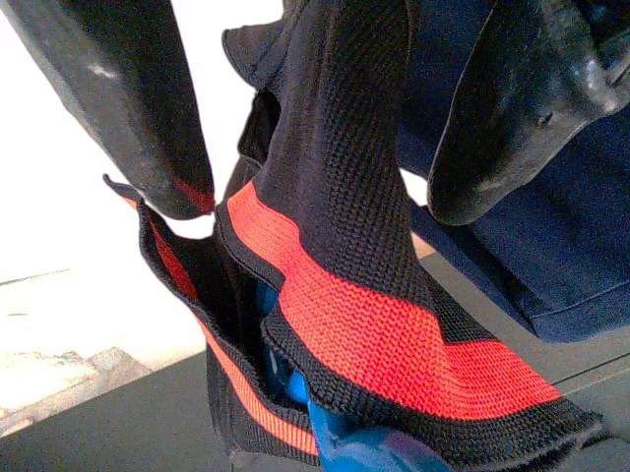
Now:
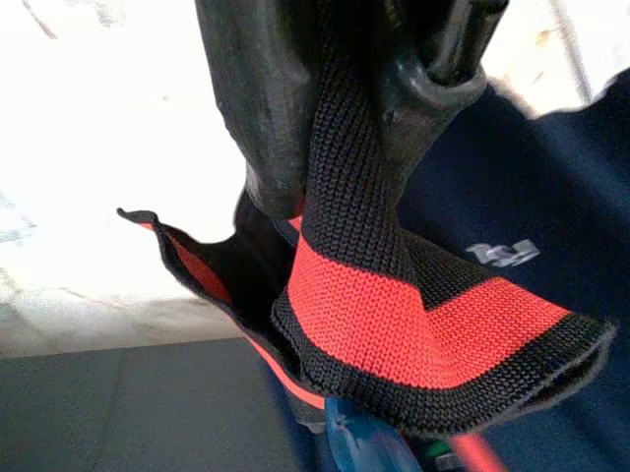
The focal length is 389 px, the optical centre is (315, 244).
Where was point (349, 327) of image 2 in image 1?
moved
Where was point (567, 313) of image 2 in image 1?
on the gripper
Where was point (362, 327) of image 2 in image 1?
moved
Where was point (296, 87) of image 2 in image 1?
moved
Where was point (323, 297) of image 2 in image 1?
moved
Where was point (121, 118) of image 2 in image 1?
hidden
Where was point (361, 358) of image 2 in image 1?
moved
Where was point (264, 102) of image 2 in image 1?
moved
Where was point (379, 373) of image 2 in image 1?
moved
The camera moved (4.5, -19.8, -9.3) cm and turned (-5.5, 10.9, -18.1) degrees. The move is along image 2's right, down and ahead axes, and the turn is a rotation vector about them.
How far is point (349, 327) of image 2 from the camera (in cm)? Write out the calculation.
Match in image 1: it moved, so can't triangulate
Depth: about 6.5 cm
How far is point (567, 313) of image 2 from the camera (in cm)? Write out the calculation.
Match in image 1: it moves with the camera, so can't triangulate
Depth: about 7.3 cm
